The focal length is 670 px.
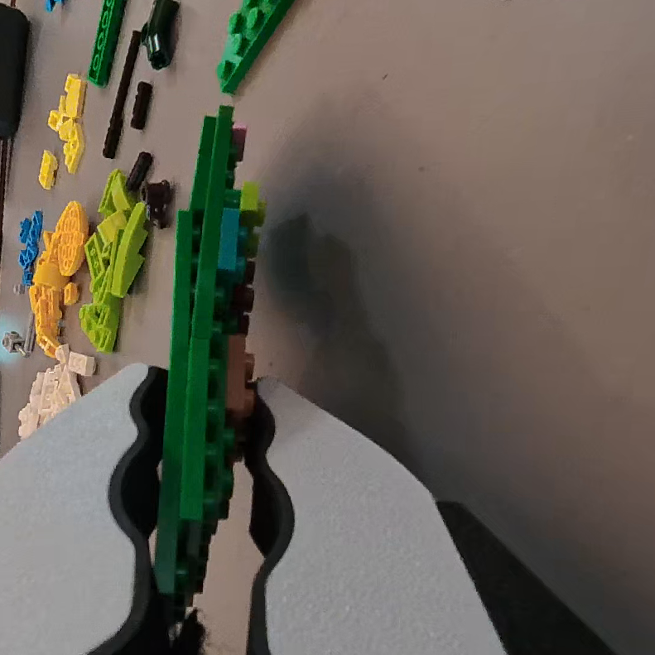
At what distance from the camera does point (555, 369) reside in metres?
0.104

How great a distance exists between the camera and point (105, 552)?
7.7 centimetres

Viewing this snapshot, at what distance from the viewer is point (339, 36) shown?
16.0cm

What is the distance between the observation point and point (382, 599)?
78 millimetres

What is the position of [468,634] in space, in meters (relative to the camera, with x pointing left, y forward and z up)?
(-0.015, 0.075, -0.035)

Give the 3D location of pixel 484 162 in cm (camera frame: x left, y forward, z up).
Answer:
(-2.4, 12.2, 2.5)

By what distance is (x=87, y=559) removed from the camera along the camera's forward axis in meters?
0.076

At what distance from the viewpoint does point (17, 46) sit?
42.6cm

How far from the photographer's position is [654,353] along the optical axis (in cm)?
9.5

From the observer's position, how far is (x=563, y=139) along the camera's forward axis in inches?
4.38
